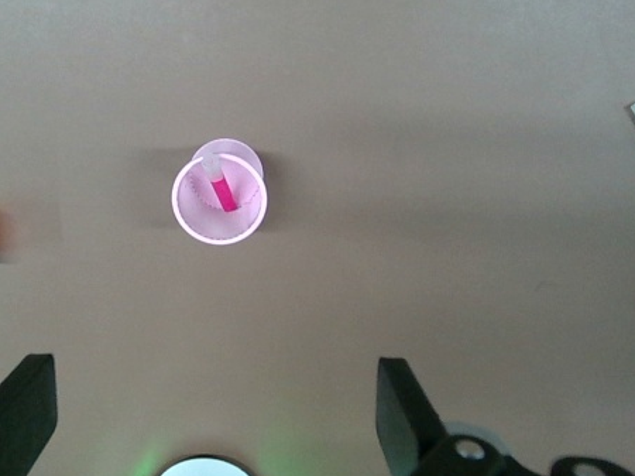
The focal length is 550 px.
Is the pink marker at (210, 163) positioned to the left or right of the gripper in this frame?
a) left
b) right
a)
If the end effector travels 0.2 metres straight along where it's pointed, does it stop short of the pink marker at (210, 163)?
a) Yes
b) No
a)
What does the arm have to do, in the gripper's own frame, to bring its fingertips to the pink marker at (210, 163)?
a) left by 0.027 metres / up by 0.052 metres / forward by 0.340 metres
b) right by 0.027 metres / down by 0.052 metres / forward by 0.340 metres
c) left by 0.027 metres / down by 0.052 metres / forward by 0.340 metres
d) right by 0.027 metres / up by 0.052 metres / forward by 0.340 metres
a)
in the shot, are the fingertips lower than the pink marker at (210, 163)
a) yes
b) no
a)
